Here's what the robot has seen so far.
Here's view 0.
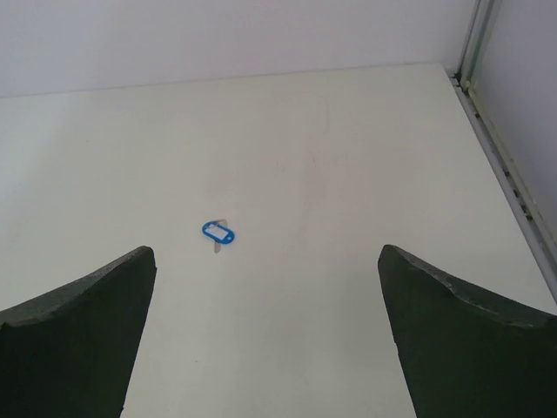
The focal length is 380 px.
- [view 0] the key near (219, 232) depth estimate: 49.2 centimetres
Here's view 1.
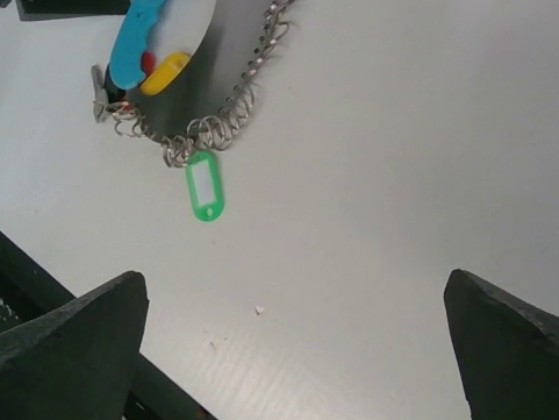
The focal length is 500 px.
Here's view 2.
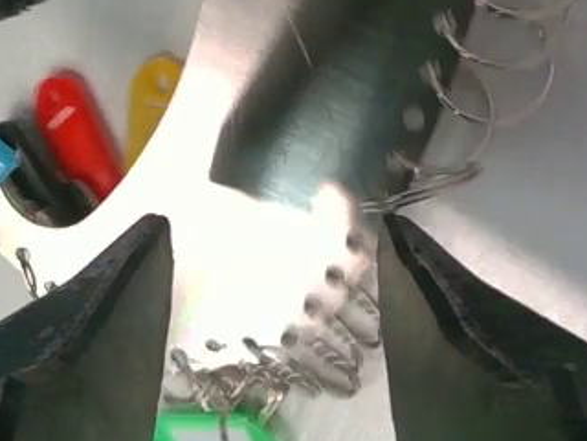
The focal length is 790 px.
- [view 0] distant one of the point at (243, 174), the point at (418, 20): the point at (418, 20)
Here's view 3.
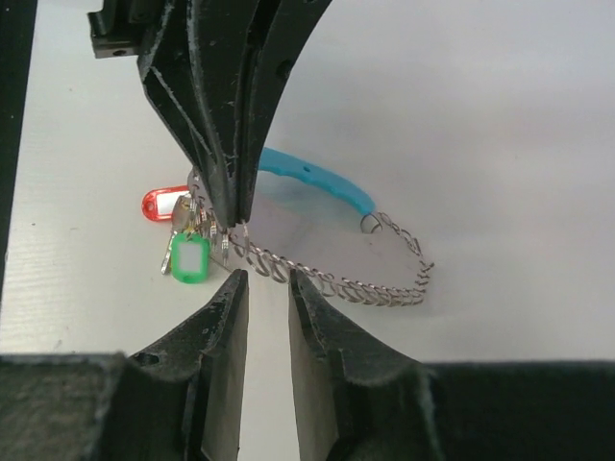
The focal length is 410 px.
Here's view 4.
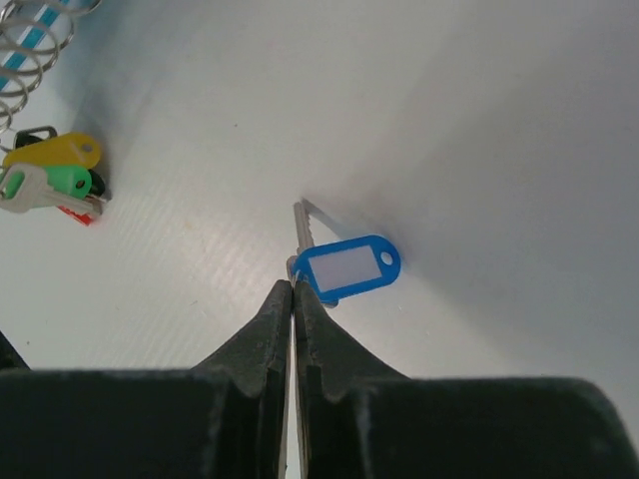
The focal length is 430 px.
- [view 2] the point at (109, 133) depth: 21.1 centimetres
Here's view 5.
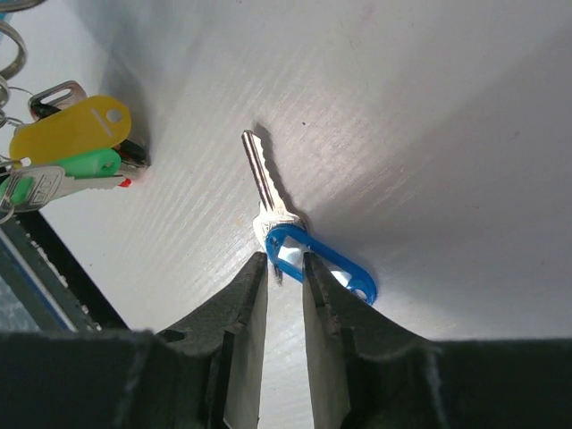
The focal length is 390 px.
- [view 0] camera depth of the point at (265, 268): 45.4 centimetres
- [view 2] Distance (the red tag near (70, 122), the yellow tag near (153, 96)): 3.0 centimetres
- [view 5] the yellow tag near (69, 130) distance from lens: 15.5 centimetres
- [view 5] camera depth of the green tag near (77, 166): 15.6 centimetres
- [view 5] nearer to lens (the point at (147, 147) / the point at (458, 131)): the point at (458, 131)
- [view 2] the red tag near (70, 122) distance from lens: 21.3 centimetres
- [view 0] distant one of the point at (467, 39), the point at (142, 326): the point at (467, 39)
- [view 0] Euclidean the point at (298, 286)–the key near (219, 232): 13.0 centimetres
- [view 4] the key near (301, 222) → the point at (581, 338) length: 11.9 centimetres
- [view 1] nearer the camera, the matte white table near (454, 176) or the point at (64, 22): the matte white table near (454, 176)
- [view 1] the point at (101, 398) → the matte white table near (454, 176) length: 22.3 centimetres
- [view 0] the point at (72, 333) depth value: 8.5 centimetres
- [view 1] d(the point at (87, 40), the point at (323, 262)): 27.9 centimetres
